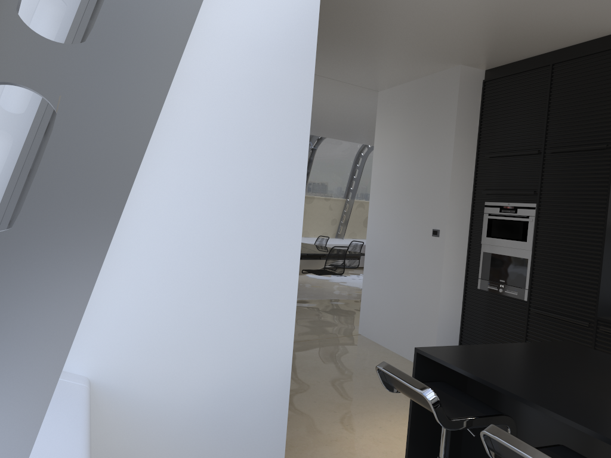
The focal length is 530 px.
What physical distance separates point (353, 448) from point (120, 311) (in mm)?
1756

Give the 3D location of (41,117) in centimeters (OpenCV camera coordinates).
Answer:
(-104, -44, 209)

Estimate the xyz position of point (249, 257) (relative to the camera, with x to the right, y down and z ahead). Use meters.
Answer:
(-0.28, 0.14, 2.65)

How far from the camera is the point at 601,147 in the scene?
12.6 feet

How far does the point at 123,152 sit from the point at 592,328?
12.9 feet

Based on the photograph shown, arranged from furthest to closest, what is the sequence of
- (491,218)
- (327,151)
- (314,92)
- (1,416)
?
(327,151)
(314,92)
(491,218)
(1,416)

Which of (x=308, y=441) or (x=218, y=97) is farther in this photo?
(x=308, y=441)

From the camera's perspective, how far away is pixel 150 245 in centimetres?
246

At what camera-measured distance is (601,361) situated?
99.5 inches

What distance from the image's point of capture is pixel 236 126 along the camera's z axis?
8.45ft

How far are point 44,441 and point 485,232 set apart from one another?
409 cm

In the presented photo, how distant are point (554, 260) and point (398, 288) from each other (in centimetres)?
181

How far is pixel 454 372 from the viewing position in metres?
2.61

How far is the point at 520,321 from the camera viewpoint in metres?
4.46

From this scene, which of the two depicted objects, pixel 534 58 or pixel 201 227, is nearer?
pixel 201 227

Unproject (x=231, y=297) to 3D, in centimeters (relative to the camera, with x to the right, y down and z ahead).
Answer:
(-37, 34, 263)

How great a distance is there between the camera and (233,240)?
2.61 m

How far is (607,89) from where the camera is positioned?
3836mm

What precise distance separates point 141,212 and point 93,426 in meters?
1.00

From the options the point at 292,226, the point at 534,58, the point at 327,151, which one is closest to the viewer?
the point at 292,226

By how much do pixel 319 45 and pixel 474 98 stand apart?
5.10 ft

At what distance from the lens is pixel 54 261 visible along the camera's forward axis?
2.61 feet

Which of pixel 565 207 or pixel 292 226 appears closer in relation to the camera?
pixel 292 226
